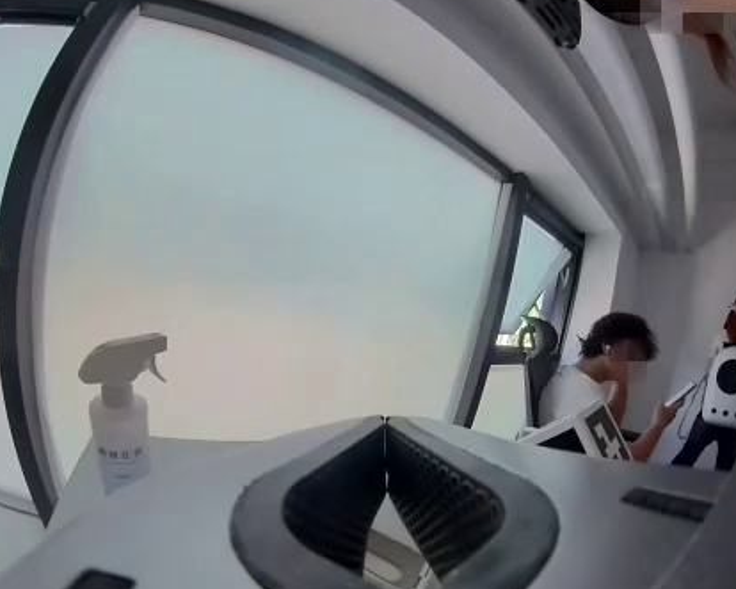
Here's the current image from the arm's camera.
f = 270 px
How far away from the viewer does the surface at (500, 175) sit?
1.04m.
The surface at (315, 182) and the surface at (539, 194): which of them is farther from the lens?
The surface at (539, 194).
depth of the surface at (306, 351)
0.83m.
Who is nearer to the camera, the surface at (591, 266) or the surface at (536, 70)?
The surface at (536, 70).
